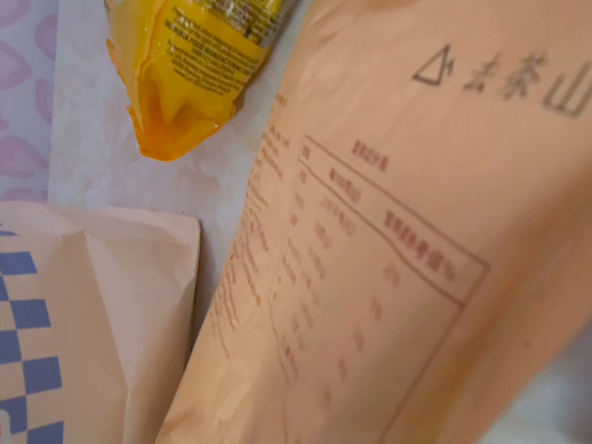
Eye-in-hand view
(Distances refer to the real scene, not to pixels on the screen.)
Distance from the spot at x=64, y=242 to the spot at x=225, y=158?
As the crow flies, the spot at x=225, y=158 to the spot at x=64, y=242 is 8.8 centimeters.

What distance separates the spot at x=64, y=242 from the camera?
The camera sees the spot at x=64, y=242 at a depth of 19.7 centimeters.

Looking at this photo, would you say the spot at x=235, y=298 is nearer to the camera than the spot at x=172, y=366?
Yes.

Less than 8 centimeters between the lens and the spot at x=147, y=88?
No.

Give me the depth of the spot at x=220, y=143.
The spot at x=220, y=143 sits 24.4 centimeters from the camera.

